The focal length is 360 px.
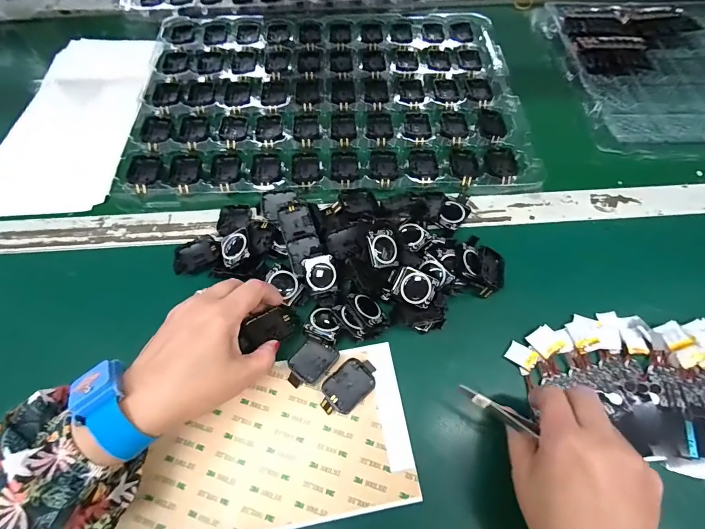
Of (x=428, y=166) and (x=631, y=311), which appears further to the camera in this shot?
(x=428, y=166)

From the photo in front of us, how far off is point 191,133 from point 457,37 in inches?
16.11

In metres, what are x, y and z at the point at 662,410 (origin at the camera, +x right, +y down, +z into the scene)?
(0.256, 0.120, 0.294)

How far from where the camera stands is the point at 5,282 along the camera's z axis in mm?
391

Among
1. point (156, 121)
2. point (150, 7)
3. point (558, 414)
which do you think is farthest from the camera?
point (150, 7)

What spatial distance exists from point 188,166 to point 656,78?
2.138 feet

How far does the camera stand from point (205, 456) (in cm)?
29.2

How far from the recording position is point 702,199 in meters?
0.408

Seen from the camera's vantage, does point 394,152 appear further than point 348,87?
No

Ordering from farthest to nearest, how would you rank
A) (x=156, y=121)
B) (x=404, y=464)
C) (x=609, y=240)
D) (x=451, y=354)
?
(x=156, y=121) > (x=609, y=240) > (x=451, y=354) > (x=404, y=464)

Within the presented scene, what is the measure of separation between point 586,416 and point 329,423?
0.190 m

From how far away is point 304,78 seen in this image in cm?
48.7

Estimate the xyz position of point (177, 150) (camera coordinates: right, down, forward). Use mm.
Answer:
(-207, -136, 425)

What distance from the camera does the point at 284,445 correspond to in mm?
295

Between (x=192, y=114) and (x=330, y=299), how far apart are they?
1.015 feet

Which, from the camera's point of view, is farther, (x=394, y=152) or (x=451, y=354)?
(x=394, y=152)

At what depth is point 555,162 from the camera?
45.7cm

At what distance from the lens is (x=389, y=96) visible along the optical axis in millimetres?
470

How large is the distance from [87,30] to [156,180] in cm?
46.7

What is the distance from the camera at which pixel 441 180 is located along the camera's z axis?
1.342ft

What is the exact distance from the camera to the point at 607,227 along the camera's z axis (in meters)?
0.386

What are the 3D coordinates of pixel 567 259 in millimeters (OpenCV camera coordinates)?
(225, -6, 372)

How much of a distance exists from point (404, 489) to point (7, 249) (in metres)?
0.457
